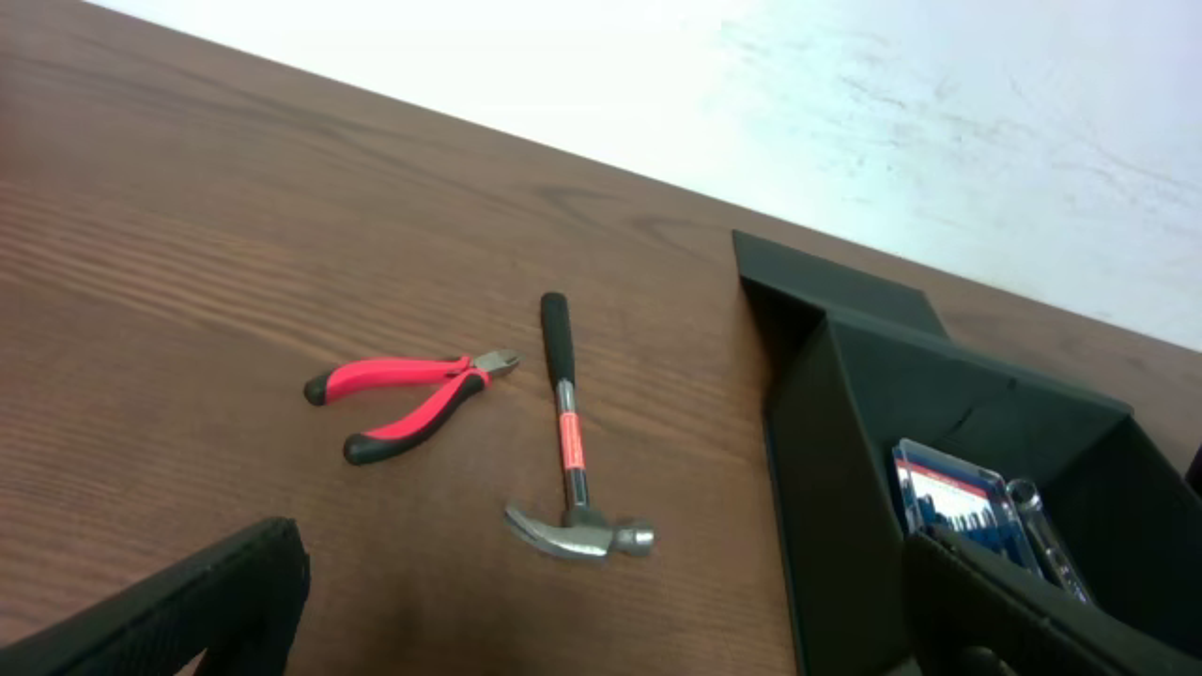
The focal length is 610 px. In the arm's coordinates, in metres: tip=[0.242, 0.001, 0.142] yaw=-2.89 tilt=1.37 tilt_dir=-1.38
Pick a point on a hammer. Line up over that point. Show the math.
Hammer: pixel (586, 537)
Where the gripper would land: below the picture
Error right in the picture ~ 0.037 m
Error up in the picture ~ 0.102 m
Picture right, in the arm's axes = (cos(yaw), sin(yaw)) = (cos(-2.89), sin(-2.89)) = (-0.969, -0.249)
Picture up, in the arm's axes = (-sin(yaw), cos(yaw)) = (0.249, -0.969)
Move = error right * picture right + error up * picture up = 0.037 * (-0.969, -0.249) + 0.102 * (0.249, -0.969) = (-0.010, -0.108) m
New position = tip + move = (0.242, 0.001) + (-0.010, -0.108) = (0.232, -0.107) m
Distance to move = sqrt((-0.010)**2 + (-0.108)**2) = 0.108 m
Lined up to begin with (within 0.02 m)? 0.108 >= 0.02, so no
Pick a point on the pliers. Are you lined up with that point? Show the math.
Pliers: pixel (464, 372)
Where the gripper would land: below the picture
Error right in the picture ~ -0.032 m
Error up in the picture ~ 0.184 m
Picture right, in the arm's axes = (cos(yaw), sin(yaw)) = (cos(-2.89), sin(-2.89)) = (-0.969, -0.249)
Picture up, in the arm's axes = (-sin(yaw), cos(yaw)) = (0.249, -0.969)
Move = error right * picture right + error up * picture up = -0.032 * (-0.969, -0.249) + 0.184 * (0.249, -0.969) = (0.077, -0.170) m
New position = tip + move = (0.242, 0.001) + (0.077, -0.170) = (0.319, -0.169) m
Distance to move = sqrt(0.077**2 + (-0.170)**2) = 0.187 m
Lined up (within 0.02 m)? 0.187 >= 0.02, so no
